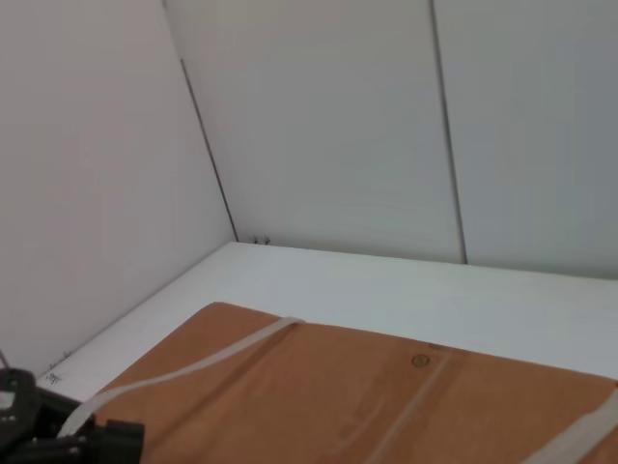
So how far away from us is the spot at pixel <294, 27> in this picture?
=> 0.678 m
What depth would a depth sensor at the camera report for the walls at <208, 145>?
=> 0.872 m
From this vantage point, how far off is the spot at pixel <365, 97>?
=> 0.666 m
